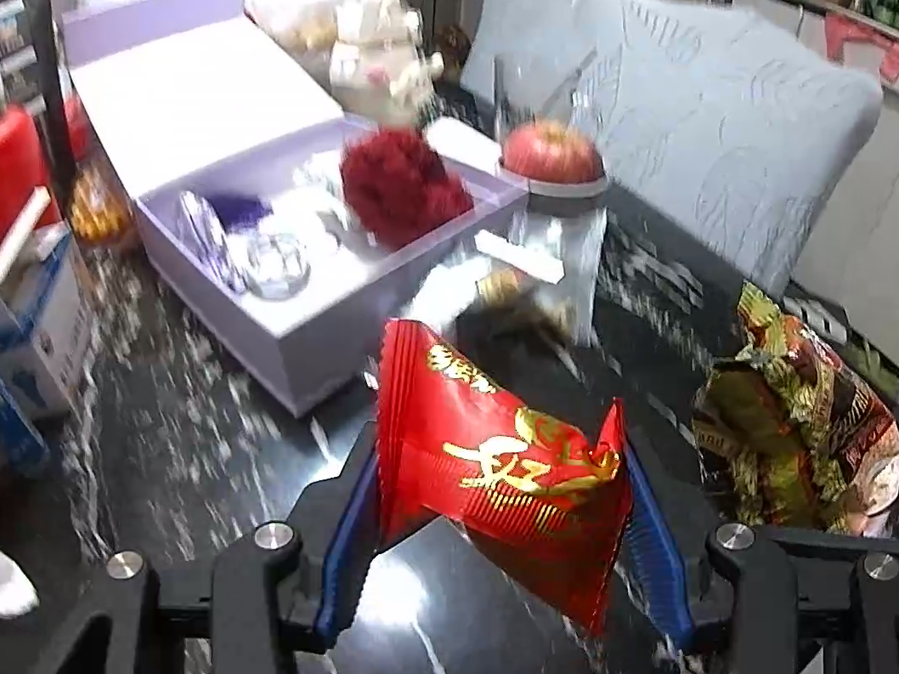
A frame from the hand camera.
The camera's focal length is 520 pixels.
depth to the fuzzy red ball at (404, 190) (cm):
34.9
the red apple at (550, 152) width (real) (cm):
7.6
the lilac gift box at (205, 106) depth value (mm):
400
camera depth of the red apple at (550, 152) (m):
0.381
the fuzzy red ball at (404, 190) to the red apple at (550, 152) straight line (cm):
11.4
